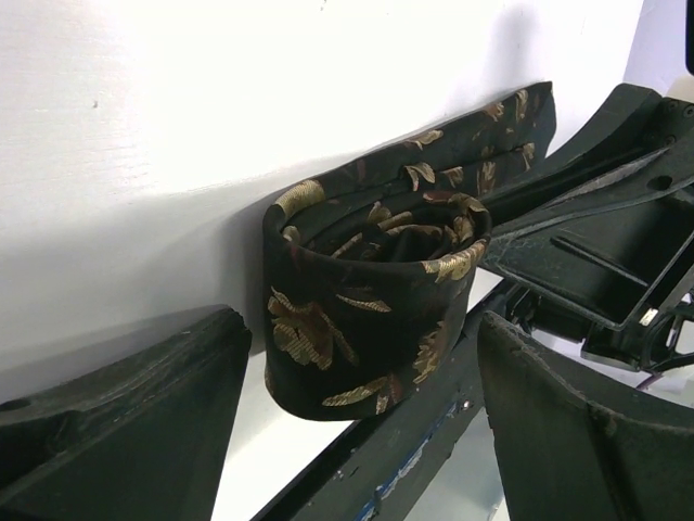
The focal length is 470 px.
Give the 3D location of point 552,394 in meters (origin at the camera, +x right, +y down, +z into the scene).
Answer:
(0.036, 0.024, 0.080)

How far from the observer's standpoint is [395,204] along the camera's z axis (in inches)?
7.05

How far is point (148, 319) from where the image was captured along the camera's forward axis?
0.424 ft

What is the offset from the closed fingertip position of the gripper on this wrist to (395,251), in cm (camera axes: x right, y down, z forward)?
(1.3, -2.2, 1.9)

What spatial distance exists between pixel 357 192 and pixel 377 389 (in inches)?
2.85

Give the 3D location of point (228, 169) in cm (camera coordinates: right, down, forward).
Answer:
(-3.4, -2.6, 13.6)

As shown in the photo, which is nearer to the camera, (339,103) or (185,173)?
(185,173)

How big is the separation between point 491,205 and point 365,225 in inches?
2.91

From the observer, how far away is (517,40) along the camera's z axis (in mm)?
284

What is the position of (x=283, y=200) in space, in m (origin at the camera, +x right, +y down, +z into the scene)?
(-0.020, -0.019, 0.151)

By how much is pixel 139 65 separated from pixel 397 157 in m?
0.111

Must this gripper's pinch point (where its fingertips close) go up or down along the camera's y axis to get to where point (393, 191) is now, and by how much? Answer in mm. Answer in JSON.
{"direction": "up", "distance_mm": 46}

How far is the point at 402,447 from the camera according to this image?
0.326 m

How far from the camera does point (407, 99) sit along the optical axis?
201 mm

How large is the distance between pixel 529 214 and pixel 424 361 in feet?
0.264

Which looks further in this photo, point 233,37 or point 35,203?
point 233,37

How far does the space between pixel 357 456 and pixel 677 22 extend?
69.0 centimetres

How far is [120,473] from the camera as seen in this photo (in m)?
0.080

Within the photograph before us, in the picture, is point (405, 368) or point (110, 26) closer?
point (110, 26)

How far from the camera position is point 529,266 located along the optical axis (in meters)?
0.195

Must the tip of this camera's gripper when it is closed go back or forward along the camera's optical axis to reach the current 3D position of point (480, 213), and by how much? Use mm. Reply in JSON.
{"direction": "forward", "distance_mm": 19}

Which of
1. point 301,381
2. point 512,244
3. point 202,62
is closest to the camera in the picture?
point 202,62

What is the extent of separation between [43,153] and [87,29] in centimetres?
2.7

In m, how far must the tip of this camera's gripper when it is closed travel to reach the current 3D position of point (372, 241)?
0.032

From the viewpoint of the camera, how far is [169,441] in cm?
9.7

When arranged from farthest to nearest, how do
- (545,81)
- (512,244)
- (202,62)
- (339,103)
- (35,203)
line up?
(545,81)
(512,244)
(339,103)
(202,62)
(35,203)

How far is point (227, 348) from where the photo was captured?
13.2cm
